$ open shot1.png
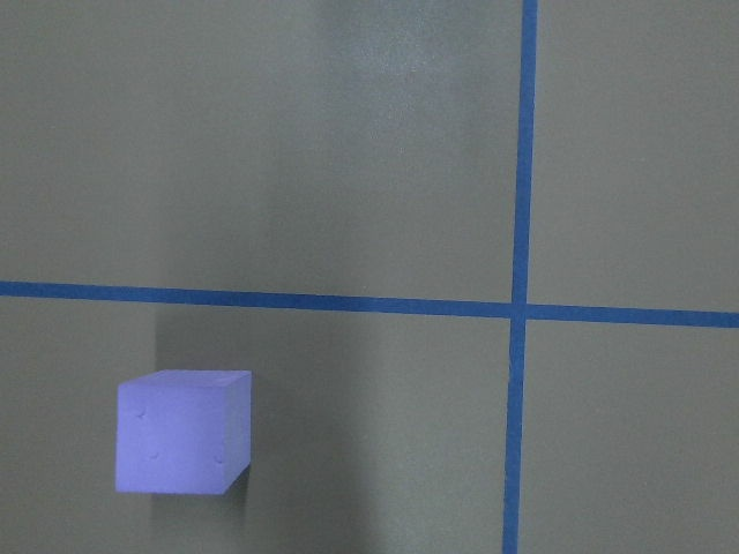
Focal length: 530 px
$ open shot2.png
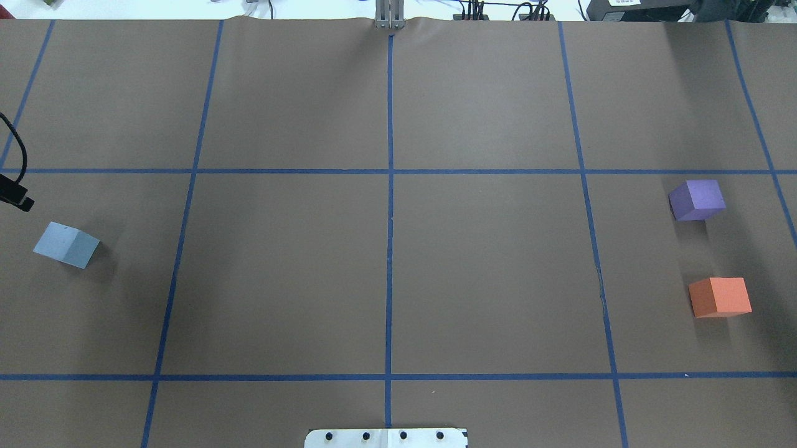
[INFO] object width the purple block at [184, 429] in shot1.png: 82 millimetres
